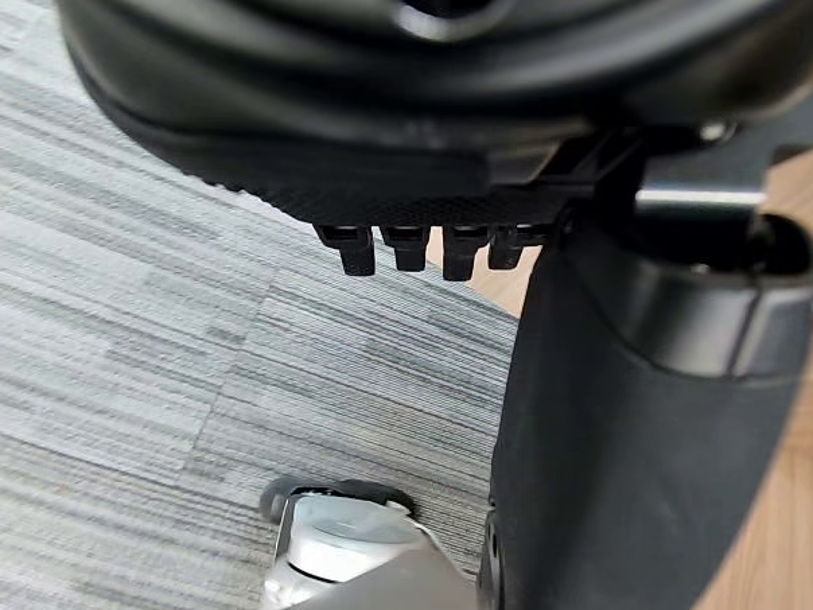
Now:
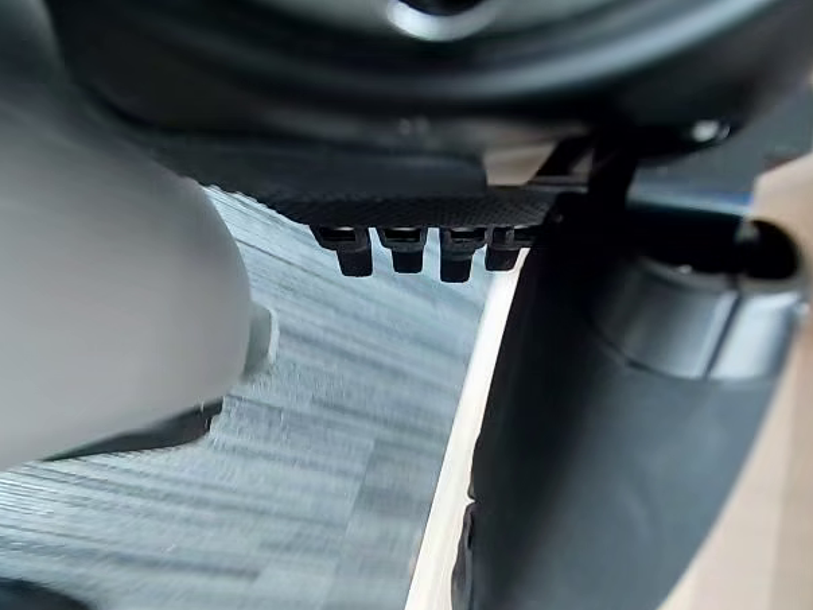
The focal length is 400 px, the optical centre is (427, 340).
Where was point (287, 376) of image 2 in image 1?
[441, 527]
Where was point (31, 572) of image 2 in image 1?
out of view
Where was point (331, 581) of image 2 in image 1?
out of view
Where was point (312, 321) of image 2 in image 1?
[460, 470]
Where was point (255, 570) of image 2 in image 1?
out of view
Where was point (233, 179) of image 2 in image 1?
on the gripper
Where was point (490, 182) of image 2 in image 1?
on the gripper
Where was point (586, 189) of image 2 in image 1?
on the gripper
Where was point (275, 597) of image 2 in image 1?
out of view
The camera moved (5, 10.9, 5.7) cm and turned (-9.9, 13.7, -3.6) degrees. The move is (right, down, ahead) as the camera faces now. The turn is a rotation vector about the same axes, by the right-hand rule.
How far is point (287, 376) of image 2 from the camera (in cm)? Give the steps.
Match in image 1: (441, 527)
Lens distortion: small
With the camera's turn undone = (441, 527) rotated by (9.9, -13.7, 3.6) degrees = (337, 449)
Parallax in y = 449 - 376 = 73 px
Pixels from centre = 449 - 340 = 109 px
Depth = (focal length · move down - pixels from centre · move ahead) / parallax = (400 · 10.9 - 109 · 5.7) / 73 = (4360 - 621.3) / 73 = 3738.7 / 73 = 51.2 cm
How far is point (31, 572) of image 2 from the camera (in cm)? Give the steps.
Match in image 1: out of view, so can't triangulate
Depth ≈ 38.6 cm
